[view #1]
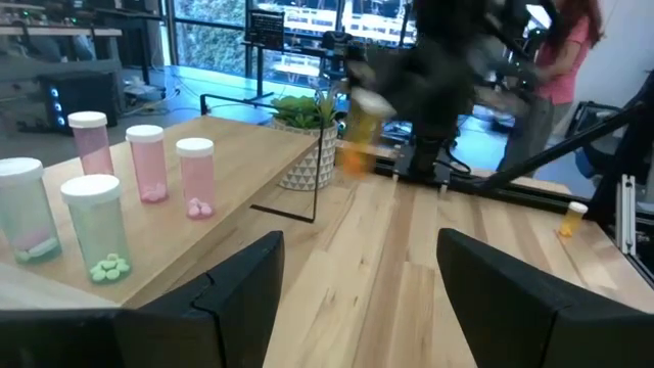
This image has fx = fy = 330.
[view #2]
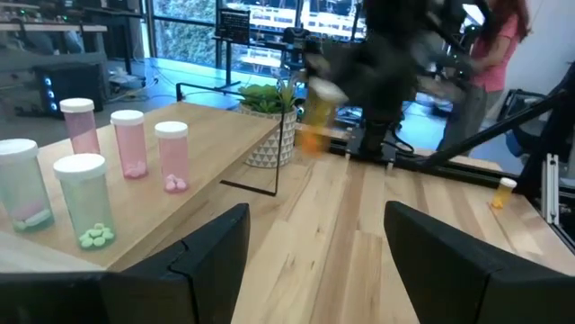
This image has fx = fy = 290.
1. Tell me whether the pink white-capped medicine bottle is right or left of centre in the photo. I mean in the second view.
left
